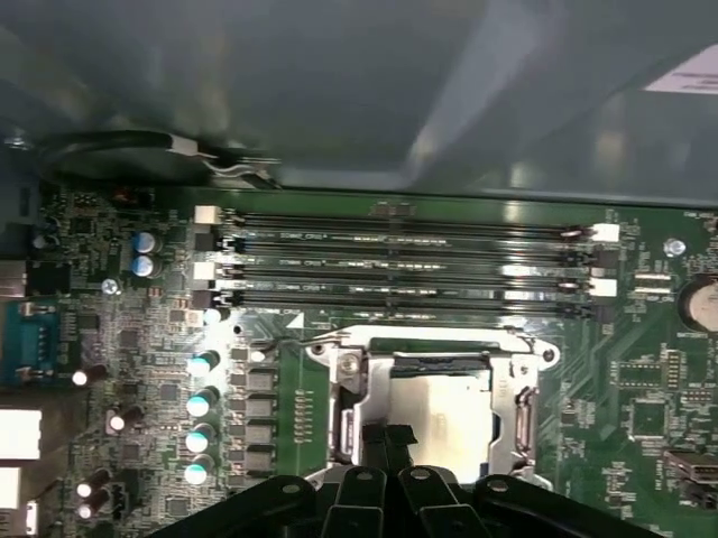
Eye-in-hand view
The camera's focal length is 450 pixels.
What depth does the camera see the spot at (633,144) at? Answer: Around 110 mm.
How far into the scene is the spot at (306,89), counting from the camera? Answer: Around 94 mm.
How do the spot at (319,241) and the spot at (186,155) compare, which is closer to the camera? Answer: The spot at (186,155).
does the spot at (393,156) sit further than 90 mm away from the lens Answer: Yes.
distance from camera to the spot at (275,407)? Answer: Around 177 mm.
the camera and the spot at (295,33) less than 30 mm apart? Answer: No.
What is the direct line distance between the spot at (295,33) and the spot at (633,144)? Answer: Around 88 mm.
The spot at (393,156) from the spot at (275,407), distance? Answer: Around 107 mm.
